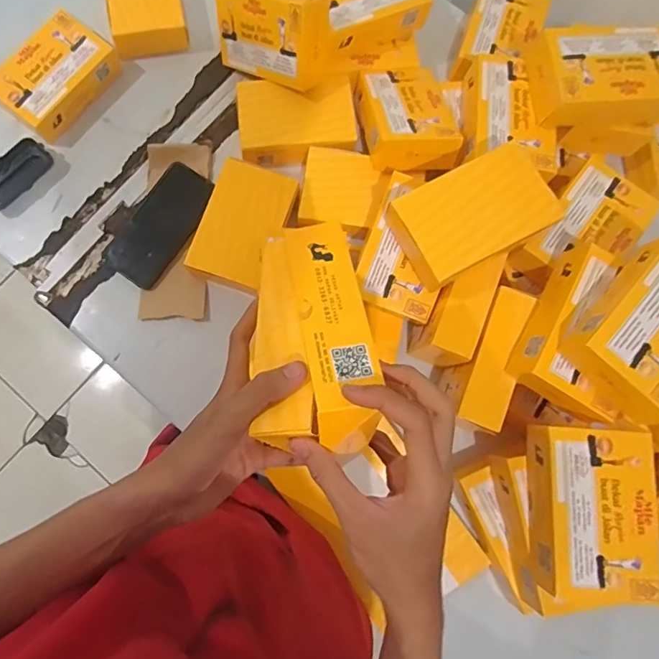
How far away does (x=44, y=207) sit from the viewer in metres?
0.658

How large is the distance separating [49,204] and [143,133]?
0.168m

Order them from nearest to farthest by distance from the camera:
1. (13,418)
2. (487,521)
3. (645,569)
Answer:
(645,569)
(487,521)
(13,418)

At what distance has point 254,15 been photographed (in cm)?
61.4

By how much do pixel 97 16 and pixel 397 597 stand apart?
93.2cm

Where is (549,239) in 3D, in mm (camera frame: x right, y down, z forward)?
(259, -109, 610)

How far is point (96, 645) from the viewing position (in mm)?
266

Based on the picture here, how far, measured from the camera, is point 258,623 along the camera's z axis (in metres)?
0.362

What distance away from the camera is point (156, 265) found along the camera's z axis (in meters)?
0.650

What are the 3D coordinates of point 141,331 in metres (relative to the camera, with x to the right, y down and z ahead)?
(-0.253, 0.002, 0.641)

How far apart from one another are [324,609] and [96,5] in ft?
3.053

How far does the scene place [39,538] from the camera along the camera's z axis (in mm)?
328

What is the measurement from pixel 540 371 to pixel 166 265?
469 millimetres

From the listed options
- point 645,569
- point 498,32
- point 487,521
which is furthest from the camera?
point 498,32

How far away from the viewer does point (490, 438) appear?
649 mm

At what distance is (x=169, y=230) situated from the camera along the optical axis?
0.653m

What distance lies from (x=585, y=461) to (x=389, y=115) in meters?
0.449

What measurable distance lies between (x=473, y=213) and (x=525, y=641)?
20.17 inches

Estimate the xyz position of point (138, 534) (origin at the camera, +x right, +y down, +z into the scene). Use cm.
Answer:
(-13.4, 14.2, 34.0)

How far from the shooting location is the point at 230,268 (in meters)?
0.604

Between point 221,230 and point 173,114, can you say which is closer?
point 221,230

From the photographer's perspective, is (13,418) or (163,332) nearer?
(163,332)

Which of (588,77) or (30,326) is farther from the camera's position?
(30,326)
